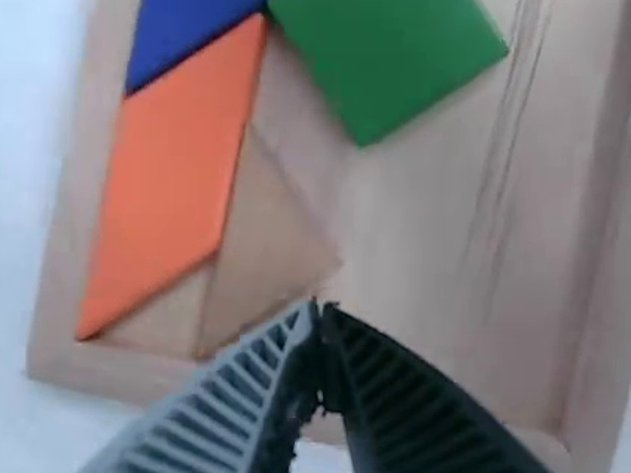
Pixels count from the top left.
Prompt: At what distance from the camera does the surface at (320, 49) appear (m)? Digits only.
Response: 0.149

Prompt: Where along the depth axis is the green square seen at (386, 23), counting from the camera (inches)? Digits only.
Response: 5.8

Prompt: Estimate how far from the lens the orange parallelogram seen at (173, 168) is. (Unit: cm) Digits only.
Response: 15.6

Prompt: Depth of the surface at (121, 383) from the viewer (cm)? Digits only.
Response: 15.7

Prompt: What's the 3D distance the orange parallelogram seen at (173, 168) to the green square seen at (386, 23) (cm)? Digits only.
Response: 5.8

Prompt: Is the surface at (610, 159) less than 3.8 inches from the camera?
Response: no

